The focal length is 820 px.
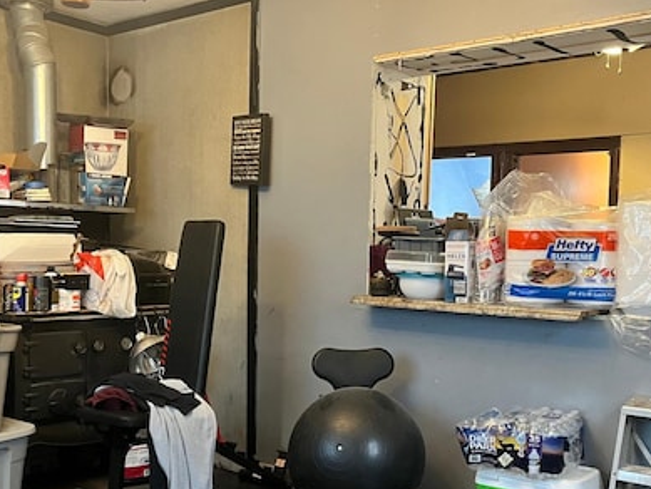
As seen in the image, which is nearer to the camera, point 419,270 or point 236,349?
point 419,270

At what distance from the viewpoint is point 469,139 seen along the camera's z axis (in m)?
7.17

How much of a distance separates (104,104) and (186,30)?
2.70 ft

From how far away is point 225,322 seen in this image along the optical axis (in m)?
4.61

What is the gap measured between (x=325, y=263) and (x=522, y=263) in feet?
3.70

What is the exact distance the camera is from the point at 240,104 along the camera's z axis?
4.55 metres

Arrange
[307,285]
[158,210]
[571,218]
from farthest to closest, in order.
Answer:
[158,210] → [307,285] → [571,218]

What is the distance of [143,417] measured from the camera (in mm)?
3303

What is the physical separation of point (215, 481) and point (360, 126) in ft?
6.52

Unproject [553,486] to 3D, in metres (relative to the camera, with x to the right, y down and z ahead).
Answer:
(0.83, 0.88, 2.92)

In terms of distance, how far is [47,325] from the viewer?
4.09 meters

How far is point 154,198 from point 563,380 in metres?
2.78

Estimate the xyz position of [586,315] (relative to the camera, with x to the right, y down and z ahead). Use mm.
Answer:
(985, 268, 3052)

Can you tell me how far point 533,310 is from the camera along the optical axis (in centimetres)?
317

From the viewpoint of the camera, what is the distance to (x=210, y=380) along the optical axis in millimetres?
4668

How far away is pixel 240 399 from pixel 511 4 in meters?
2.46

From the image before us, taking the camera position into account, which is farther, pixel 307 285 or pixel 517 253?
pixel 307 285

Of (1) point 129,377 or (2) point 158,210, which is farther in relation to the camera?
(2) point 158,210

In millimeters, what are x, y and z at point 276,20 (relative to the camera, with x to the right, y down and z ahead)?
(-249, -1154, 4346)

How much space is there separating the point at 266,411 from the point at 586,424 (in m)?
1.78

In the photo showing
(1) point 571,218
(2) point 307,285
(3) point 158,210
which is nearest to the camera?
(1) point 571,218

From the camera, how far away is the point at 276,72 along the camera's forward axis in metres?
4.33

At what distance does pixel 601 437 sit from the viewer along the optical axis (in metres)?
3.18
